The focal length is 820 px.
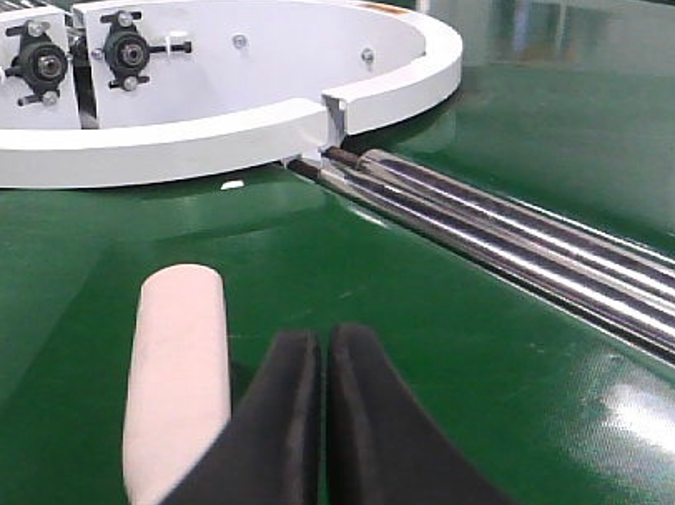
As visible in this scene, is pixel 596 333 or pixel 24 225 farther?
pixel 24 225

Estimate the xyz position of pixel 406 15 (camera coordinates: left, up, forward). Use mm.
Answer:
(-84, 287, 978)

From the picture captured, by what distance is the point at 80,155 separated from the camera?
1.929 feet

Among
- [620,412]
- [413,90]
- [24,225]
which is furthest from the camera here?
[413,90]

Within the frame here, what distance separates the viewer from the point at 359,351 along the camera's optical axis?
11.5cm

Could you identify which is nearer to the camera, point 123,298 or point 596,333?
point 596,333

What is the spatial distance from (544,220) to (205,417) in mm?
340

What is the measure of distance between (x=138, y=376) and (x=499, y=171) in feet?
1.330

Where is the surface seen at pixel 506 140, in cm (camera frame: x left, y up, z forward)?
(-14.7, 9.8, 71.2)

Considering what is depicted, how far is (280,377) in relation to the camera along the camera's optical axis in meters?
0.103

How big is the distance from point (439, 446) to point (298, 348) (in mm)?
37

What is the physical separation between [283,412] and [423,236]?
462mm

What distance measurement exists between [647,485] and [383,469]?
29.7 cm

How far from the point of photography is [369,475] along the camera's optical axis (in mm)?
81

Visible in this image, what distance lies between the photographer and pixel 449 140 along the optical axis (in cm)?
71.9

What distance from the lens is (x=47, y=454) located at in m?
0.361

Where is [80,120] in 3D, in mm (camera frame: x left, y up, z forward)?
(342, 176, 1079)

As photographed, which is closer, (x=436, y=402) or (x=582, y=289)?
(x=436, y=402)

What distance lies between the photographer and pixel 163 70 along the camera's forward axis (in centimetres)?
111.1

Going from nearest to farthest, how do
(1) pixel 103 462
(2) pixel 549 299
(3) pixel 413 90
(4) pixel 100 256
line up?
1. (1) pixel 103 462
2. (2) pixel 549 299
3. (4) pixel 100 256
4. (3) pixel 413 90

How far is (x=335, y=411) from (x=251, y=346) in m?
0.334

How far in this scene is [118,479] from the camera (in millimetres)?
349

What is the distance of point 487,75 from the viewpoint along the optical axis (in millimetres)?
893
